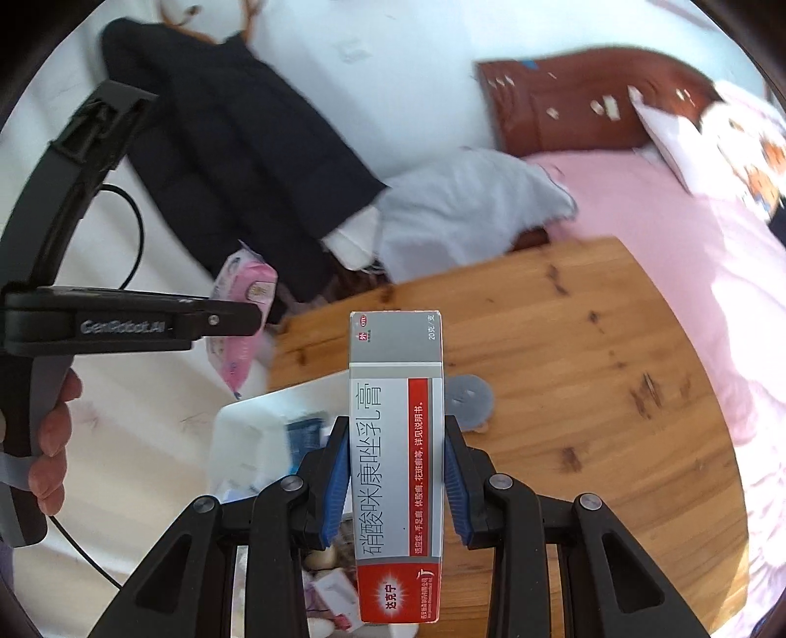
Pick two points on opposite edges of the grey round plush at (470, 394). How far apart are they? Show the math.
Real size ~ 6.8 cm
Endpoints: (470, 374), (470, 432)
Size in pixels = 432 - 374 = 58 px
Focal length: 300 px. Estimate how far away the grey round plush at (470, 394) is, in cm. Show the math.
Distance from the camera = focal length * real size / size in pixels = 300 * 6.8 / 58 = 35.2 cm
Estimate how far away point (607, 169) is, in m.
0.686
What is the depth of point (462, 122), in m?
0.859
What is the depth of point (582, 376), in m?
0.322
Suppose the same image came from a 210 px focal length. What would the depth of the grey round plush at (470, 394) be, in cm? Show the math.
Distance from the camera = focal length * real size / size in pixels = 210 * 6.8 / 58 = 24.6 cm
